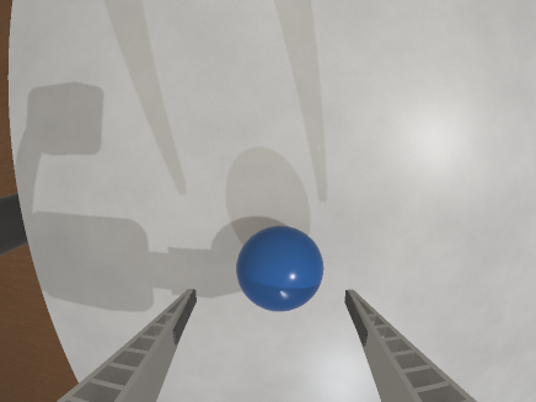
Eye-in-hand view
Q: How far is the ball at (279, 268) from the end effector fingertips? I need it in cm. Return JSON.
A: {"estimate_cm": 1.8}
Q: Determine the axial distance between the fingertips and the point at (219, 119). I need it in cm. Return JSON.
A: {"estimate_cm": 3.5}
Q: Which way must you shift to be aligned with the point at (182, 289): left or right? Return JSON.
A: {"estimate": "left"}
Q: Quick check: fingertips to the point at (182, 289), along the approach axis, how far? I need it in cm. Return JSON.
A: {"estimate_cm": 3.9}
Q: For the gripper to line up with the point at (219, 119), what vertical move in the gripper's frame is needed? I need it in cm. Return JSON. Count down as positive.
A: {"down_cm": -8.2}
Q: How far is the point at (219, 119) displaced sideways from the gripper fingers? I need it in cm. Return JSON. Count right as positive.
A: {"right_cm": -2.7}
